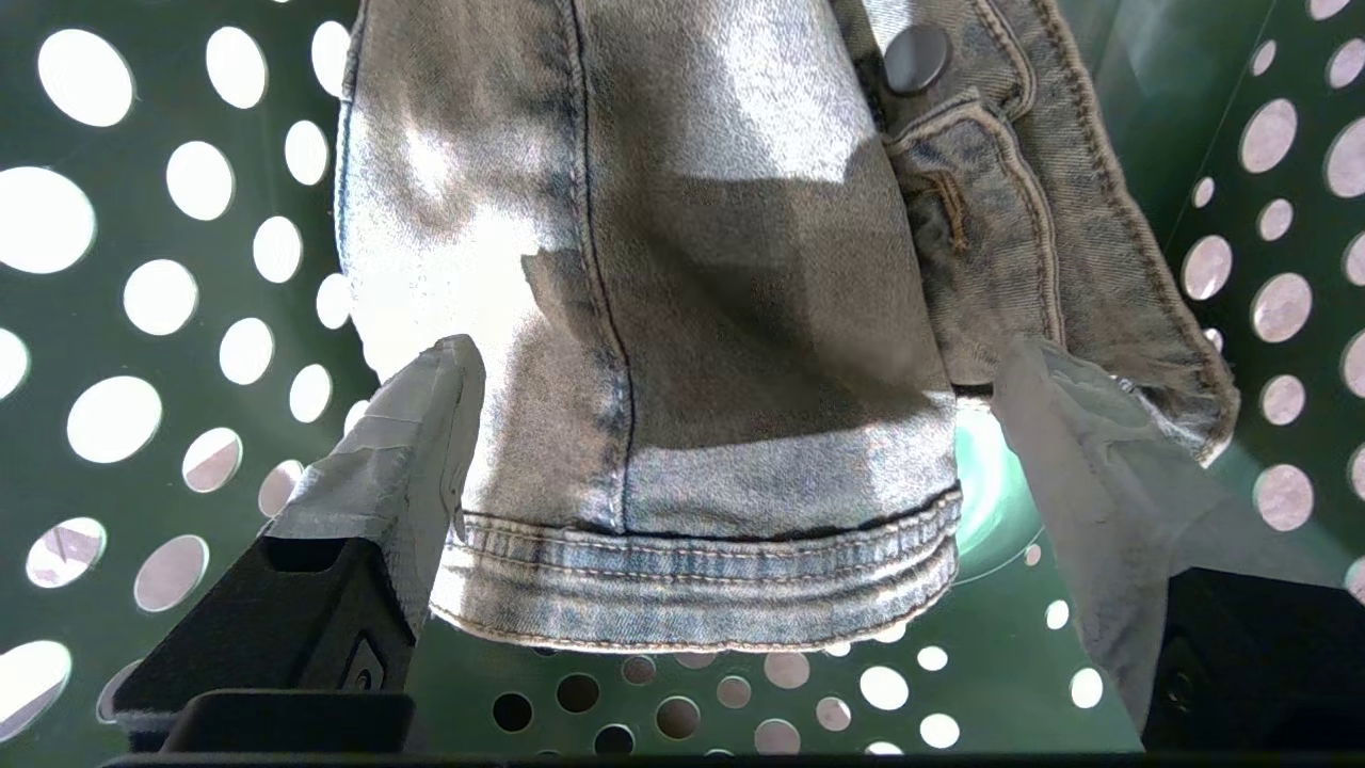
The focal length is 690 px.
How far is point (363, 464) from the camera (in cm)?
9.3
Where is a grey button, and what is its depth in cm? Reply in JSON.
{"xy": [917, 51], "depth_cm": 15.6}
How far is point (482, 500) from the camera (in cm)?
16.8
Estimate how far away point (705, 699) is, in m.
0.246
